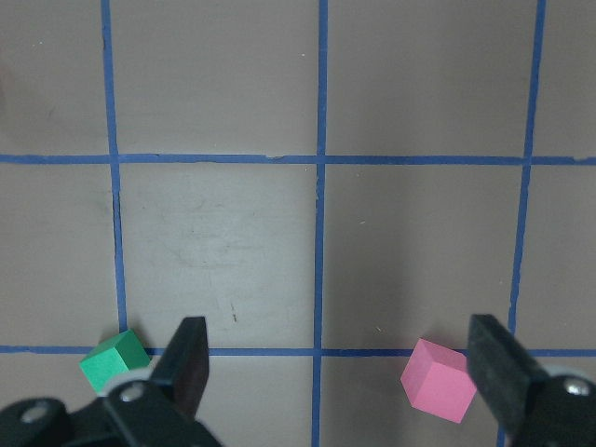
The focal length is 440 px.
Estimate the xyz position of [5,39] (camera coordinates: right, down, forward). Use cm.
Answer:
(-33.1, -20.1, 47.7)

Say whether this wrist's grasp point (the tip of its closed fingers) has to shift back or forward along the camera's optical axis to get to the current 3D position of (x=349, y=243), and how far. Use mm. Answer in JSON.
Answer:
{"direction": "forward", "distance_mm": 357}

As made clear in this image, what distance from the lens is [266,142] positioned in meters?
0.50

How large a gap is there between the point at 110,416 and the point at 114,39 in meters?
0.49

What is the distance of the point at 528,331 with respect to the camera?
0.54m

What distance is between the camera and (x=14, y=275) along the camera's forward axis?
0.52 metres

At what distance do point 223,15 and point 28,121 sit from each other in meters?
0.25

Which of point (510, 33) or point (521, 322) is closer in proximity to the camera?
point (510, 33)

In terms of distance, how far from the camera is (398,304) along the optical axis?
1.734ft

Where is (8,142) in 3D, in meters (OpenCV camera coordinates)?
(-0.339, -0.090, 0.495)

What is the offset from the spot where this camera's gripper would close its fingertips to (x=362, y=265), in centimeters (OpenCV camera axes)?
(5.7, 1.4, 36.1)

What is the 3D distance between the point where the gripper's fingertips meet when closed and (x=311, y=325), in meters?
0.38

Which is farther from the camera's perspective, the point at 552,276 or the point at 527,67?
the point at 552,276

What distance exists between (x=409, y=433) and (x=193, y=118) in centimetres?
47.0

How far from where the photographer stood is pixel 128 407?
3.70 inches

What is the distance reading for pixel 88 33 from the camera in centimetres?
47.6

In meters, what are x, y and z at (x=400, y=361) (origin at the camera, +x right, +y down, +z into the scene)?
(0.118, 0.174, 0.540)

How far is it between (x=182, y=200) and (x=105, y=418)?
16.98 inches

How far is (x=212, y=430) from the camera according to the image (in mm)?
554

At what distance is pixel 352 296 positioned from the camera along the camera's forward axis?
52.7 cm

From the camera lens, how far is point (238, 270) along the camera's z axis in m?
0.52

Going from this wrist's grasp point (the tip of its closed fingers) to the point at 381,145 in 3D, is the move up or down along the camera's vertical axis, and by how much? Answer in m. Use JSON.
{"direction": "up", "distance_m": 0.126}

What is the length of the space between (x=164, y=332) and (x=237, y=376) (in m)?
0.11

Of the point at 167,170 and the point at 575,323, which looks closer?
the point at 167,170

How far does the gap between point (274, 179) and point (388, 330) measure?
0.23 meters
